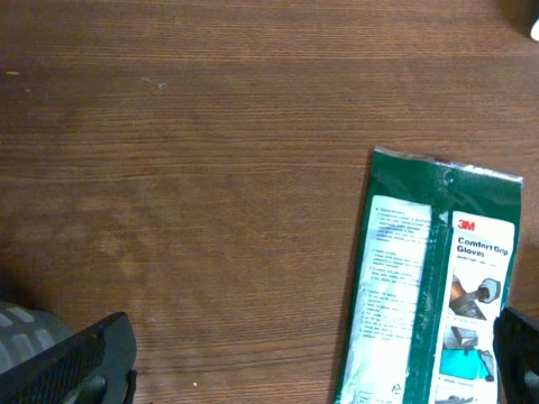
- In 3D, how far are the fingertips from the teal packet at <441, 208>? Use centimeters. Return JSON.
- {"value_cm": 24.9}
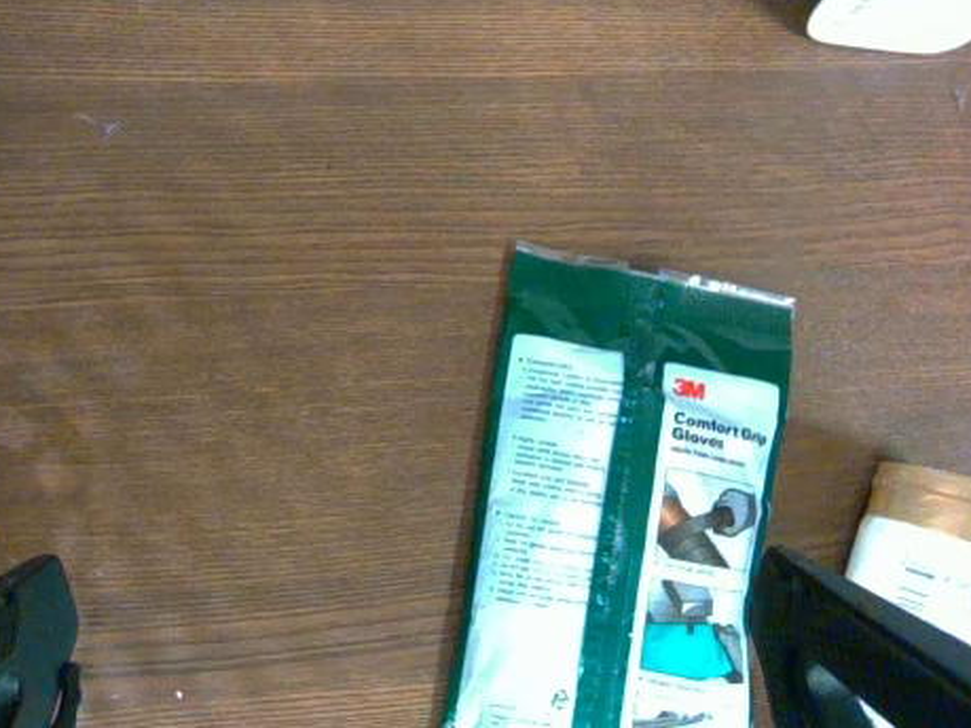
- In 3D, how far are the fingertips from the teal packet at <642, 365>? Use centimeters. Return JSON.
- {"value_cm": 24.6}
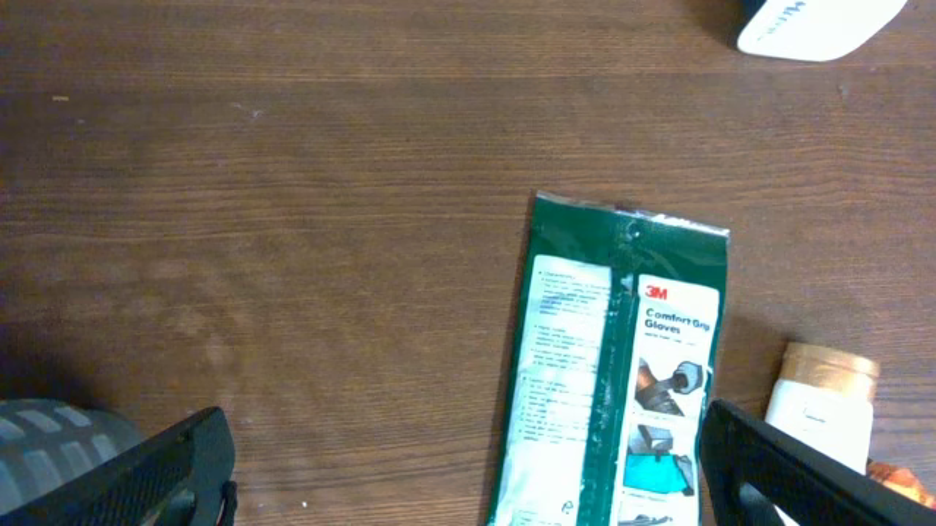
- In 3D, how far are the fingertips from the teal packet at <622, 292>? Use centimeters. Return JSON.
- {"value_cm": 24.1}
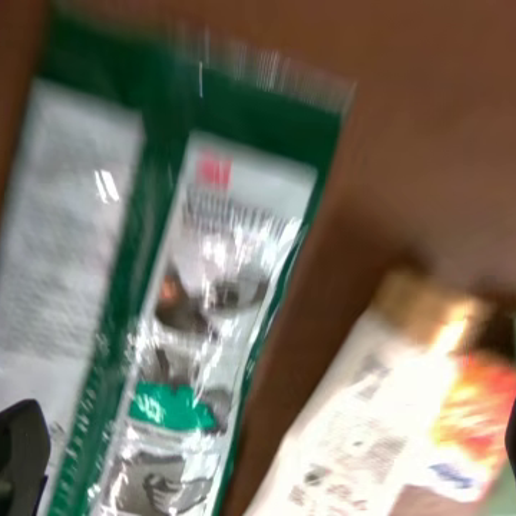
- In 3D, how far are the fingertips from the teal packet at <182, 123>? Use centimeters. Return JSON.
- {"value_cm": 16.2}
